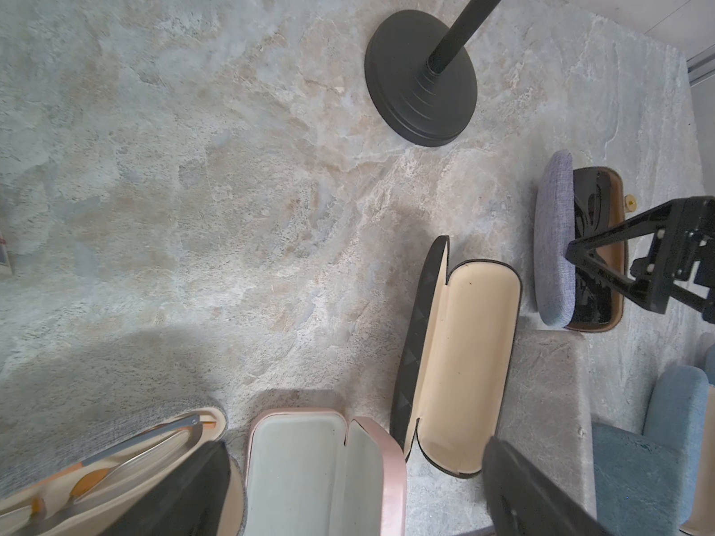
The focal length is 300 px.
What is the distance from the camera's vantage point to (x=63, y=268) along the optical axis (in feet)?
0.576

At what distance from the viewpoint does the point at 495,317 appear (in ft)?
0.818

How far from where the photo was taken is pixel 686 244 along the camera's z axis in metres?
0.201

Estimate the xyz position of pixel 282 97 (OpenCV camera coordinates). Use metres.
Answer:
(-0.058, -0.123, 0.238)

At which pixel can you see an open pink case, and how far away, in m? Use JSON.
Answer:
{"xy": [312, 464], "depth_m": 0.205}

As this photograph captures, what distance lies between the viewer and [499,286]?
25.3 centimetres

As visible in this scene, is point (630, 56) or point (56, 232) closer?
point (56, 232)

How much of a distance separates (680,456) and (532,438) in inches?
5.69

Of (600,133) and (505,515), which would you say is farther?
(600,133)

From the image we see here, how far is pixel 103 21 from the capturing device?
201 mm

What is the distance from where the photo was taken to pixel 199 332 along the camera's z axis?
196mm

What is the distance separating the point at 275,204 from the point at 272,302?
68 millimetres

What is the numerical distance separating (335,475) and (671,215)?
291 millimetres

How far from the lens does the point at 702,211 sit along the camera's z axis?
200 mm

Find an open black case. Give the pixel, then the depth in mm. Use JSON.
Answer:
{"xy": [460, 362], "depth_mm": 254}

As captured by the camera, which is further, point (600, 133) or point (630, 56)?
point (630, 56)

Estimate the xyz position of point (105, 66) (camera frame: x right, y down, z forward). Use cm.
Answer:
(-16.2, -12.1, 19.8)

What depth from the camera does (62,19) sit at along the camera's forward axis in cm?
19.3

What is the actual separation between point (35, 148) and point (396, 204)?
24.0 centimetres
